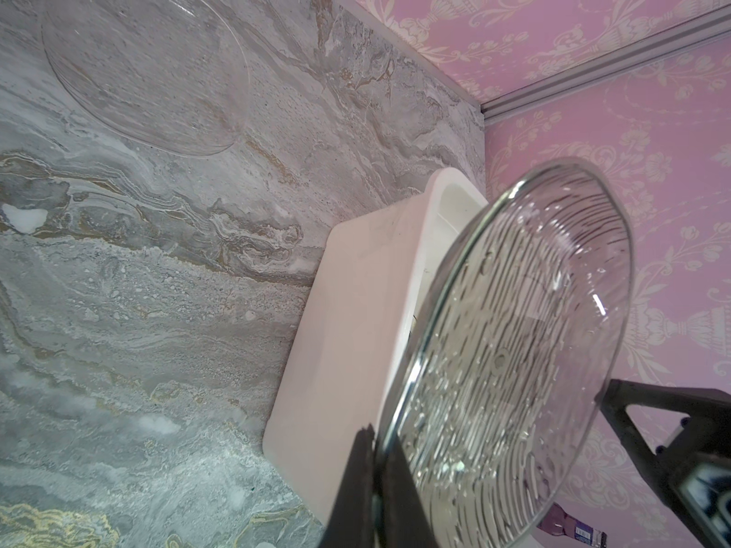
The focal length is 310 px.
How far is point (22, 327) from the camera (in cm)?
21.5
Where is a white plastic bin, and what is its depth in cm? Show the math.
Pixel: (387, 248)
Opposite edges: (284, 478), (419, 195)
Size in the image = √((419 - 284)² + (478 - 195)²) = 314 px
Actual size ≈ 27.4 cm
Depth = focal length · actual size / size in the image = 310 · 27.4 / 314 = 27.1 cm
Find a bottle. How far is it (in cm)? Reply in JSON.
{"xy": [557, 524], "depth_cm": 59.7}
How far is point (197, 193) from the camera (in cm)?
29.5
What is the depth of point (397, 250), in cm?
27.3
